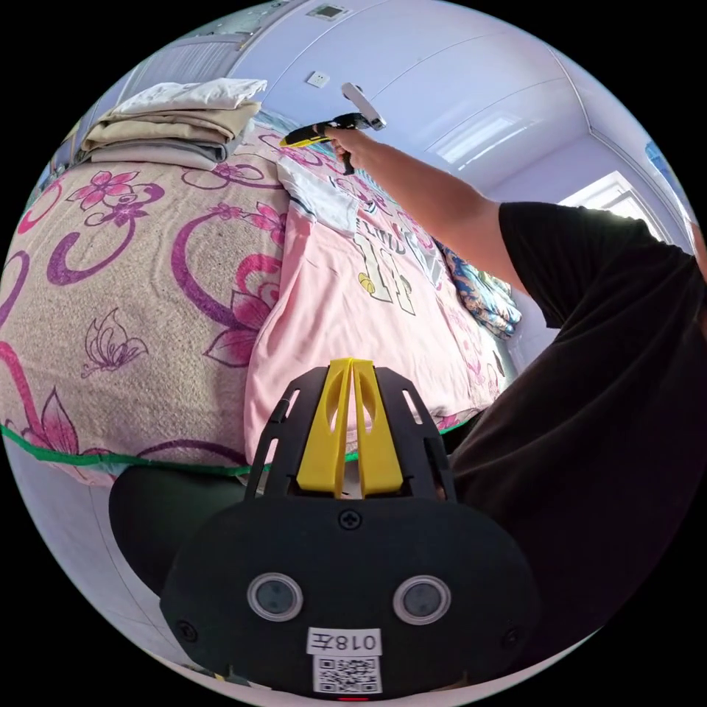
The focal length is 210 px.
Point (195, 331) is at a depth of 0.185 m.
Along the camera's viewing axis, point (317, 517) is 0.047 m out.
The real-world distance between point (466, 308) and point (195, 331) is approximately 1.180 m.
